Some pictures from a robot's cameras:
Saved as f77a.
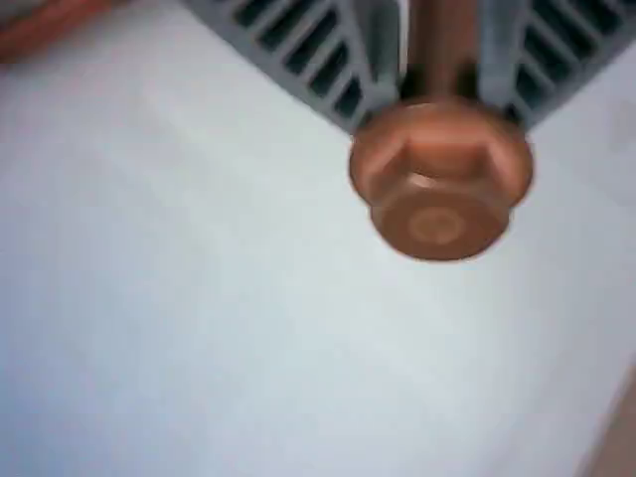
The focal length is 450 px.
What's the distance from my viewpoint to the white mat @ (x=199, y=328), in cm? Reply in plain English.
26.2cm from the camera.
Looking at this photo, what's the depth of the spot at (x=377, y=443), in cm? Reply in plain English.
Its depth is about 25.4cm.
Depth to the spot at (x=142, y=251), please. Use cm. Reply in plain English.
Roughly 25.7cm.
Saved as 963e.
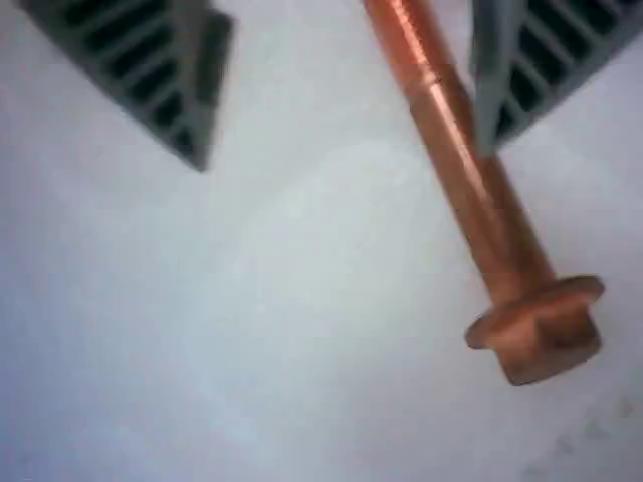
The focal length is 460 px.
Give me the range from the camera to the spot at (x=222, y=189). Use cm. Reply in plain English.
Its depth is about 14.8cm.
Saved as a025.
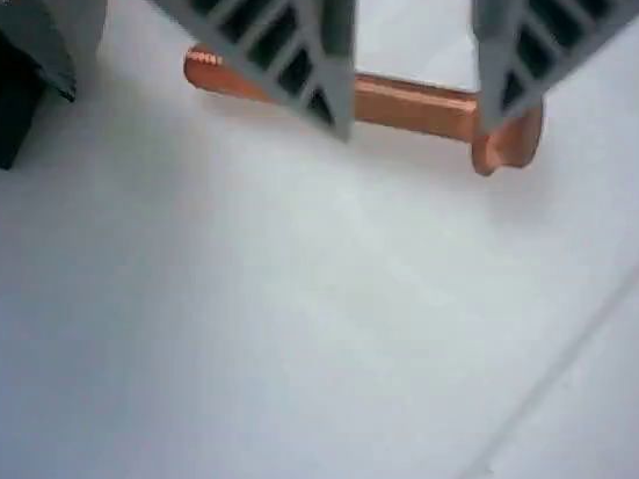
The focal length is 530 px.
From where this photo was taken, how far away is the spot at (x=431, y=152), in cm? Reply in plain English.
Close to 21.4cm.
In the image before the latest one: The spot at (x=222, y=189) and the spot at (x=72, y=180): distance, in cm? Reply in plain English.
Best guess: 4.4cm.
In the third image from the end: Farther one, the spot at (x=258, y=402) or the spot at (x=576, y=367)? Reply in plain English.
the spot at (x=258, y=402)
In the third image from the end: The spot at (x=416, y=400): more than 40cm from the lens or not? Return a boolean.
false
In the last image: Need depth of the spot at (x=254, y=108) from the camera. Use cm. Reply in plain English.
I'd say 20.5cm.
